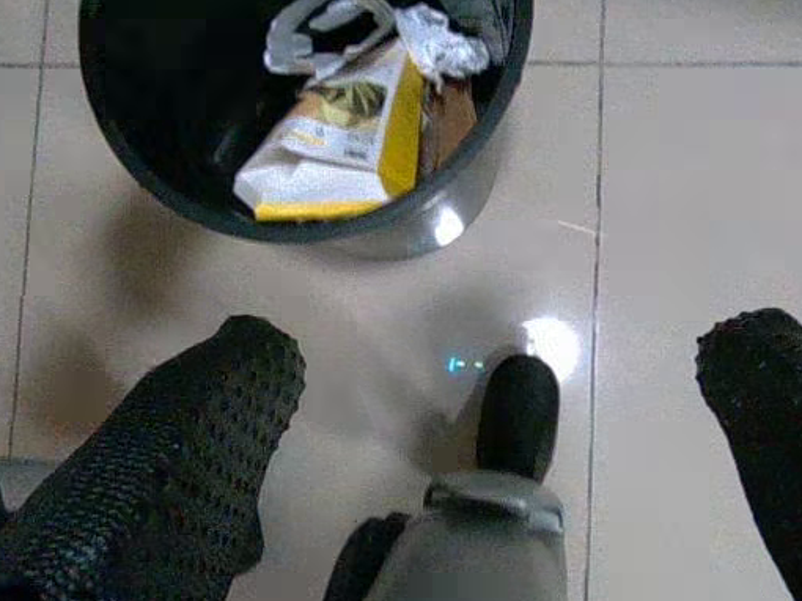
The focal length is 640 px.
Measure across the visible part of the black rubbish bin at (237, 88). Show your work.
True size ≈ 23.9 cm
Endpoints: (87, 88), (515, 88)
Size in the image = 515 - 87 = 428 px
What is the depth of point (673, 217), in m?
0.58
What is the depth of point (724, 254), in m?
0.58
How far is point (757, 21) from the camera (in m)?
0.59
